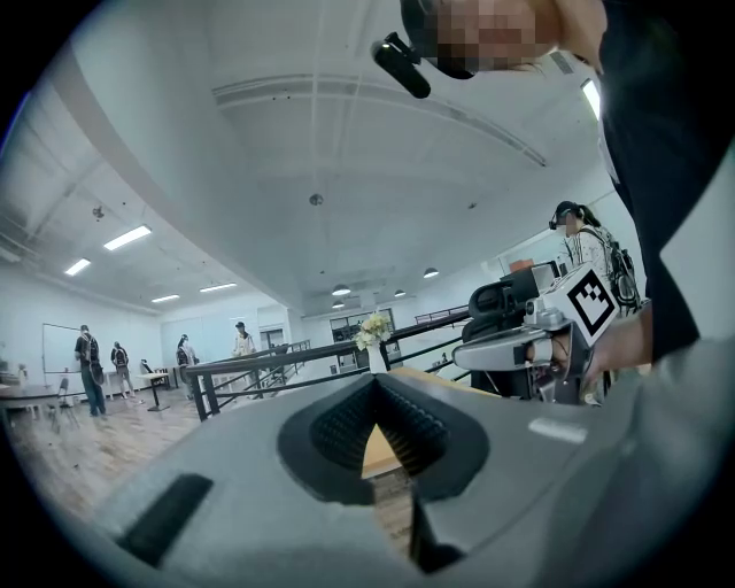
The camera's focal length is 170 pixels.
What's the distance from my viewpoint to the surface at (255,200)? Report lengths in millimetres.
2302 millimetres
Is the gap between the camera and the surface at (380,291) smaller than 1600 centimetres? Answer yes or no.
Yes
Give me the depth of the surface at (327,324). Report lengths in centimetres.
725.7 centimetres
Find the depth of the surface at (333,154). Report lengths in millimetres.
2117 millimetres
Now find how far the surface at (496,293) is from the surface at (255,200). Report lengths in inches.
129.9 inches
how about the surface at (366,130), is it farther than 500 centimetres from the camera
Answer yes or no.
No
